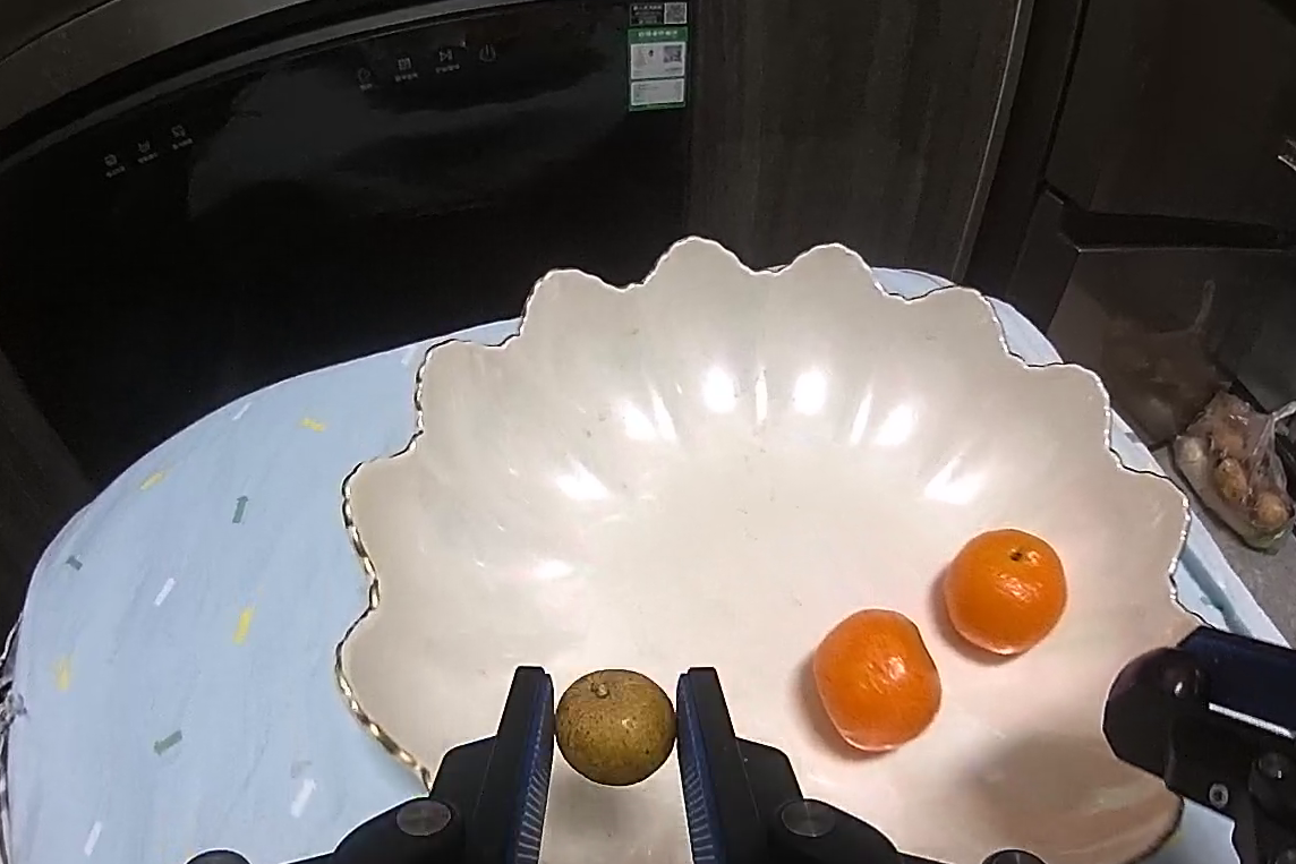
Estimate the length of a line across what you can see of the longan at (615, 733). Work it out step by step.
Real size ≈ 2.1 cm
Endpoints: (615, 669), (615, 786)
Size in pixels = 786 - 669 = 117 px
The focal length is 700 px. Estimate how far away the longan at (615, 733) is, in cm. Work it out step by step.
Depth = focal length * real size / size in pixels = 700 * 2.1 / 117 = 12.6 cm
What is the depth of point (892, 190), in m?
0.560
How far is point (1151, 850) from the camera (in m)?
0.122
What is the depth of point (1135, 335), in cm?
63.9
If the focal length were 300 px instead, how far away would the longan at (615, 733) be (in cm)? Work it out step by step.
Depth = focal length * real size / size in pixels = 300 * 2.1 / 117 = 5.4 cm
